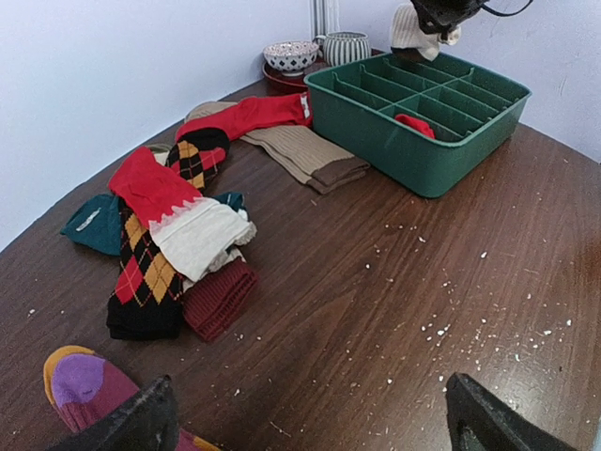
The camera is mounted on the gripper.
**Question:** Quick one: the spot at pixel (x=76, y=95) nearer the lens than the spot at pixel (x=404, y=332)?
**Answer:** No

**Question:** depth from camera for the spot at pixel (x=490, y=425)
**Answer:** 6.3cm

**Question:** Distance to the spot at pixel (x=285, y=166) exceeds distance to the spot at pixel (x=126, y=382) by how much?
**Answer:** 18.2cm

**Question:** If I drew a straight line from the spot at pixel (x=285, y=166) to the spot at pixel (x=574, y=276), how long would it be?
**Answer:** 36.8cm

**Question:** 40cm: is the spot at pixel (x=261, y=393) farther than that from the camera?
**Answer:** No

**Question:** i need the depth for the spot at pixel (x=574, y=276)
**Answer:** 26.0cm

